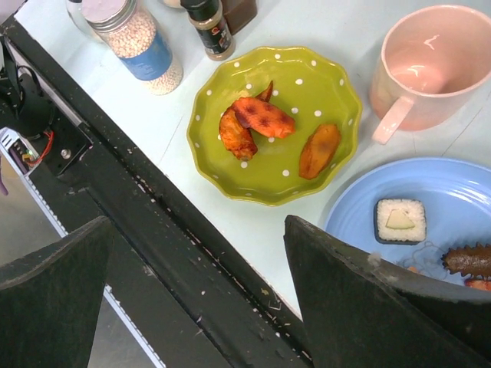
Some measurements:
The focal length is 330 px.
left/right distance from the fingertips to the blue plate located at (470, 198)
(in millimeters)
right by 258

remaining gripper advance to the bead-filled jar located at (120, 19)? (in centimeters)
25.3

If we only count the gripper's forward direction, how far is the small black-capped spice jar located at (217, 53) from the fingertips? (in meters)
0.321

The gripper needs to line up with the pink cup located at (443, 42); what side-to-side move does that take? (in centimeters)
right by 23.1

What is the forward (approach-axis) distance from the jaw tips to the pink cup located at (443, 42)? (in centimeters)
21.9

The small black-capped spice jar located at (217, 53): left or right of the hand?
right

